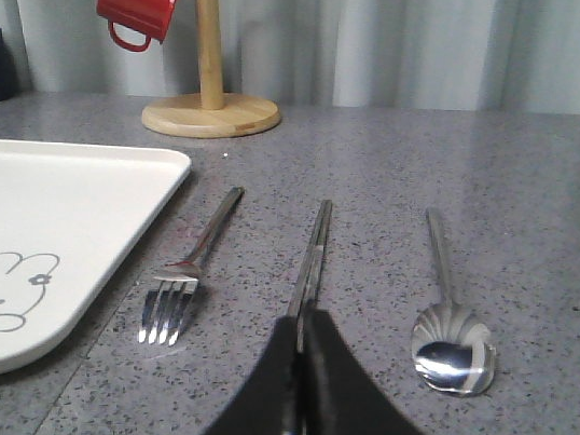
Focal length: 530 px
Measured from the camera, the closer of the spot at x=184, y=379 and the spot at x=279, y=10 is the spot at x=184, y=379.
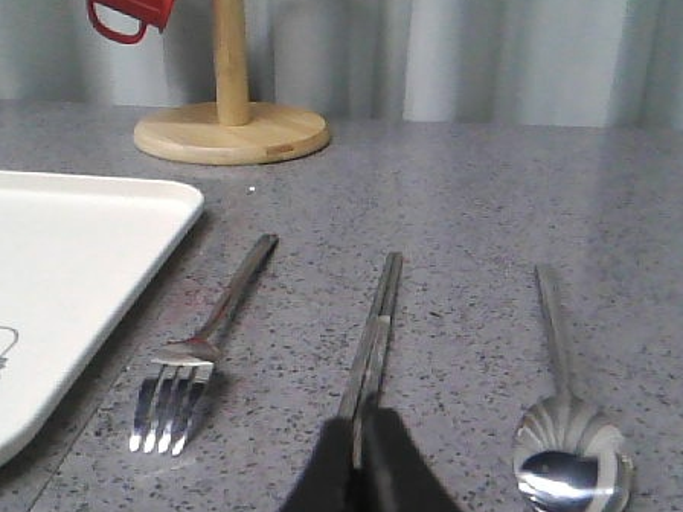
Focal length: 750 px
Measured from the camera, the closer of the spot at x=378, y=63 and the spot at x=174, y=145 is the spot at x=174, y=145.
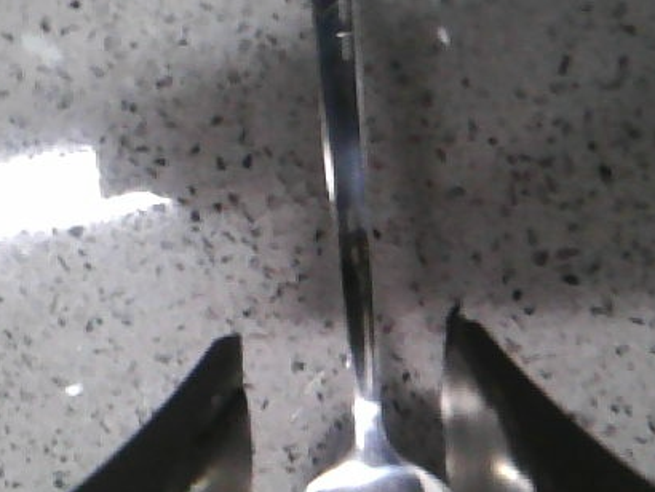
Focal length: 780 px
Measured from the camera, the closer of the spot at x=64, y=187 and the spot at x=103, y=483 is the spot at x=103, y=483.
